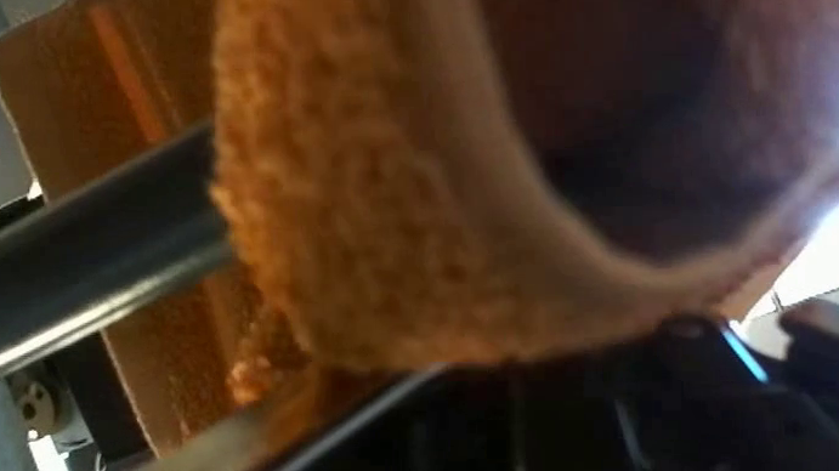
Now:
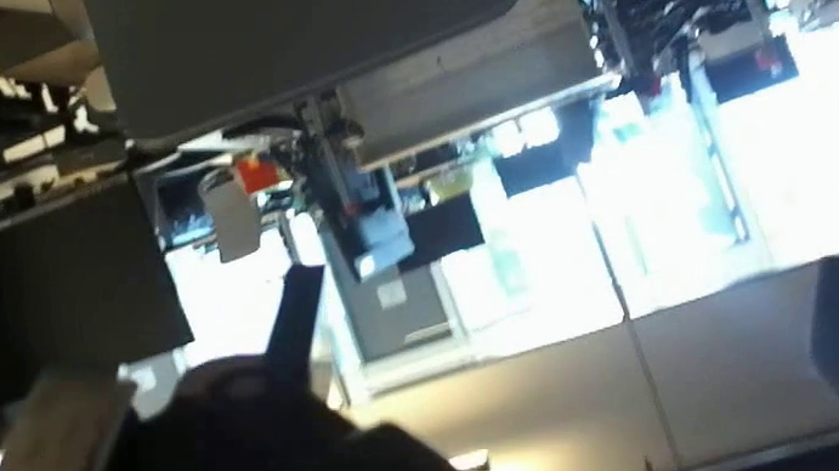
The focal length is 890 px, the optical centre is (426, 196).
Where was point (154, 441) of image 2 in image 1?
on the gripper
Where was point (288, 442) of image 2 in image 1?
on the gripper
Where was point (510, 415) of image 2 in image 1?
hidden
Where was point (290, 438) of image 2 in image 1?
on the gripper
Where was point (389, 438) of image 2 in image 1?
on the gripper
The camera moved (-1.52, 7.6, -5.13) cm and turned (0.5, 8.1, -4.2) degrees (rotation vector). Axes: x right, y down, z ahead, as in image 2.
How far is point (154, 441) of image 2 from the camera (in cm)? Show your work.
Match in image 1: it moves with the camera, so can't triangulate
Depth: about 10.9 cm
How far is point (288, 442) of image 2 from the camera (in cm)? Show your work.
Match in image 1: it moves with the camera, so can't triangulate
Depth: about 10.5 cm
